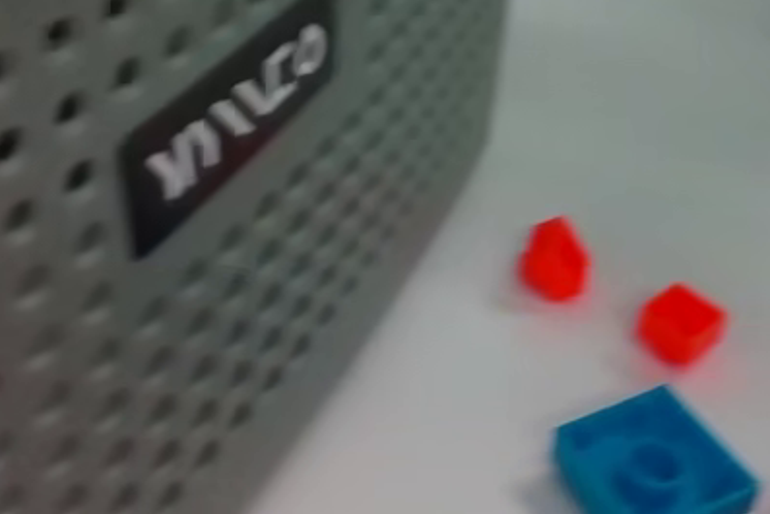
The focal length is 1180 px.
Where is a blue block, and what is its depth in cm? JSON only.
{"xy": [652, 478], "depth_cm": 25.4}
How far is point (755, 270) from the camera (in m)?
0.327
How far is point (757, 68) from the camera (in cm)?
42.5
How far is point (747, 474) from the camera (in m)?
0.250
